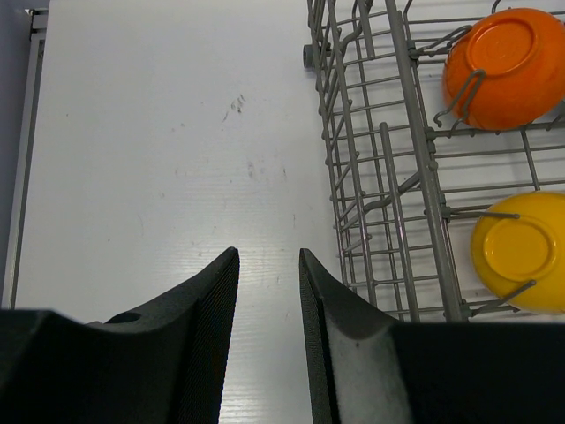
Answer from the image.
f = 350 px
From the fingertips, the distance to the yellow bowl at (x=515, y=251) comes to 9 inches.
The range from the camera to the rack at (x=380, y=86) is 17 inches.
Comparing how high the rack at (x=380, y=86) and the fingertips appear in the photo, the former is higher.
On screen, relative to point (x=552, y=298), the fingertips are higher.
